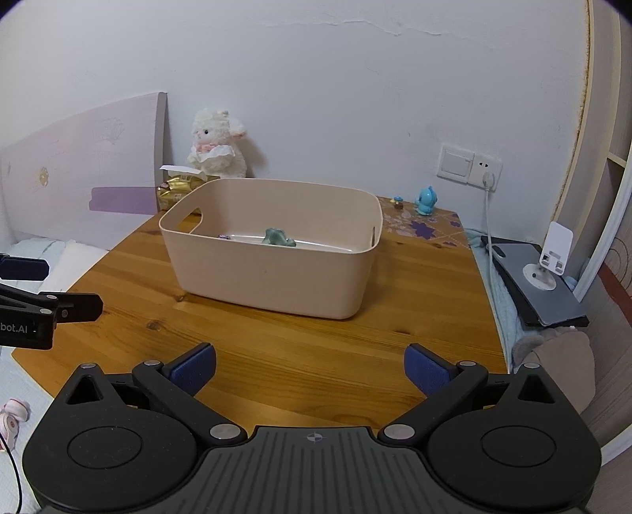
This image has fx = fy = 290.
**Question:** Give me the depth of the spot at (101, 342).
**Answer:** About 13 in.

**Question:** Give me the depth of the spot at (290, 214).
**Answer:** About 20 in.

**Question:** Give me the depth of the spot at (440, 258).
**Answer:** About 21 in.

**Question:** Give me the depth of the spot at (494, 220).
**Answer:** About 28 in.

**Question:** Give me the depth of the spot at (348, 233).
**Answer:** About 20 in.

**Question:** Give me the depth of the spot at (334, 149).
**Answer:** About 28 in.

